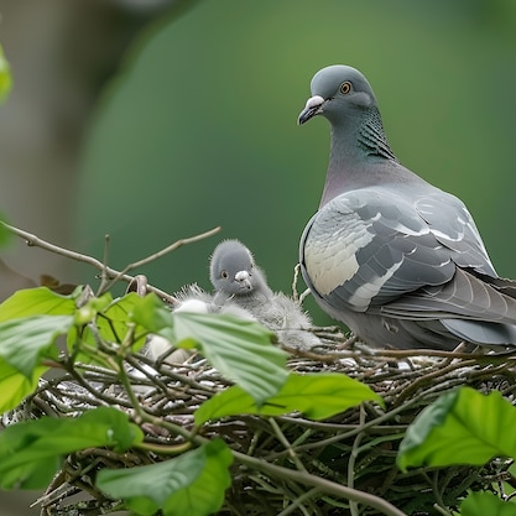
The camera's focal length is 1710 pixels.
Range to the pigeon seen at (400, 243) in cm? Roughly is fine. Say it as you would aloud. One hundred fifty-eight centimetres.
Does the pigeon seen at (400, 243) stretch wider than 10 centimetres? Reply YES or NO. YES.
